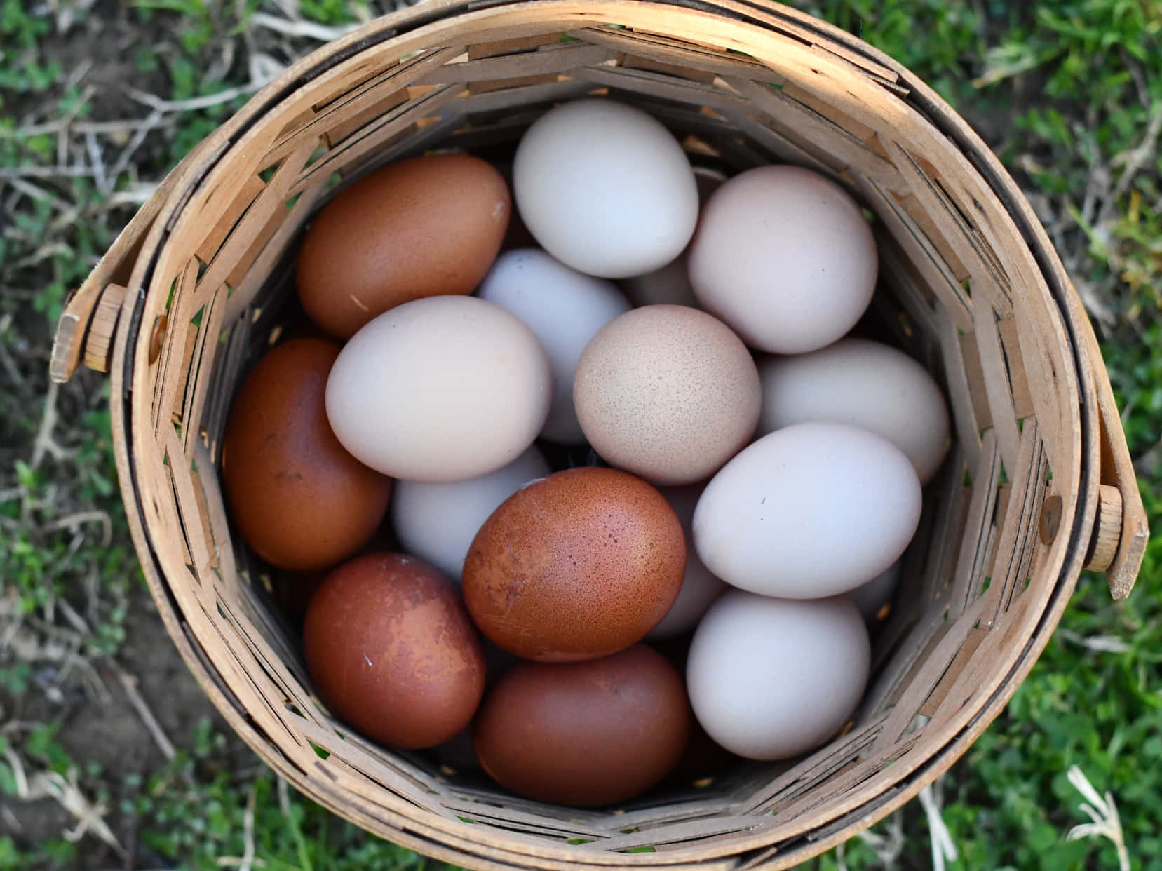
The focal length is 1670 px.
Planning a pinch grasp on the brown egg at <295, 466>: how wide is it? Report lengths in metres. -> 0.041
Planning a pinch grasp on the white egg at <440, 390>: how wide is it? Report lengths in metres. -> 0.045
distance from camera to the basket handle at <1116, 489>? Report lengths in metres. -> 0.372
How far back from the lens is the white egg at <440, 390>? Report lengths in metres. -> 0.408
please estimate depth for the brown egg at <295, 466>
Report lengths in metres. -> 0.423
